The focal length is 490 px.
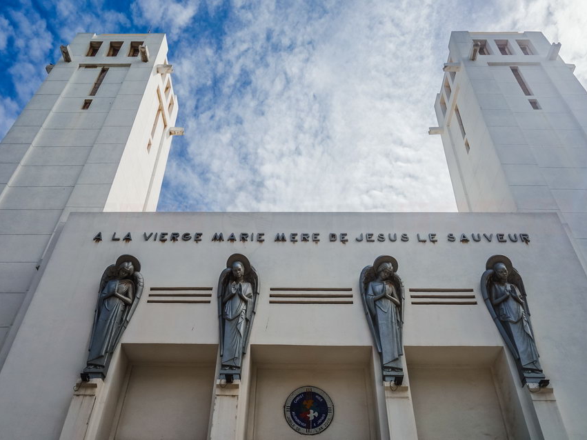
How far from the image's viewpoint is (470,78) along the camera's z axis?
23.5 meters

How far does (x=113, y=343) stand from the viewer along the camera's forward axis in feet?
37.8

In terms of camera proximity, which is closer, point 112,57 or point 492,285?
point 492,285

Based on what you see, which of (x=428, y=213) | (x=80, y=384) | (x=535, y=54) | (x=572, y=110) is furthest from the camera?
(x=535, y=54)

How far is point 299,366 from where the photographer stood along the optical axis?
40.6 feet

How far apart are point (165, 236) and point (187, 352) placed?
3550mm

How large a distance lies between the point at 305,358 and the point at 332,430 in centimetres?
173

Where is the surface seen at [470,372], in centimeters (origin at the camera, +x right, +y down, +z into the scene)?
(433, 375, 1217)

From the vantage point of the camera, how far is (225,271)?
1258cm

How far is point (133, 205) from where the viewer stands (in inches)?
828

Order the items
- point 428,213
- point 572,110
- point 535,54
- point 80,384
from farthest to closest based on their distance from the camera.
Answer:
1. point 535,54
2. point 572,110
3. point 428,213
4. point 80,384

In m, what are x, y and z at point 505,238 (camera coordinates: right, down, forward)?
(5.90, 0.51, 13.86)

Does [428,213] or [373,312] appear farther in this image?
[428,213]

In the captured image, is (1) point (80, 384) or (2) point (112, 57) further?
(2) point (112, 57)

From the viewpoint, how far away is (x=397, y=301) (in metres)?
12.1

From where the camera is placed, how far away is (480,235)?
1391 cm

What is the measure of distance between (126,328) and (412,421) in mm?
6918

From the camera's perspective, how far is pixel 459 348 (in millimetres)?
11706

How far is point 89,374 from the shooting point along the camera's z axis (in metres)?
10.9

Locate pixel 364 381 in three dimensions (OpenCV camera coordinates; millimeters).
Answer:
(1742, 3957, 12151)

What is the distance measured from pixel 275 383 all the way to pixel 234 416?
197 centimetres

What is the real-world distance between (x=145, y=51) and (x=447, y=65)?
15.3 m

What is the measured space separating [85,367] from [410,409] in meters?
7.23
